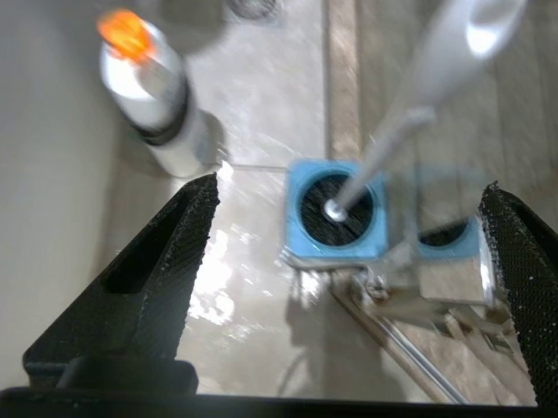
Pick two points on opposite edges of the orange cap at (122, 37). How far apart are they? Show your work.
Actual size ≈ 3.1 cm
Edge pixels: (111, 46), (143, 23)
Size in the image = √((143 - 111)² + (46 - 23)²) = 39 px
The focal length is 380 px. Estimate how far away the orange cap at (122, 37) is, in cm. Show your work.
Depth = focal length · actual size / size in the image = 380 · 3.1 / 39 = 30.2 cm
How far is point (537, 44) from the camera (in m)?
0.666
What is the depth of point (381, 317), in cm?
49.0
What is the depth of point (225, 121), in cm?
56.5
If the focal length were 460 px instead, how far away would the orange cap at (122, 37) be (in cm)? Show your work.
Depth = focal length · actual size / size in the image = 460 · 3.1 / 39 = 36.6 cm
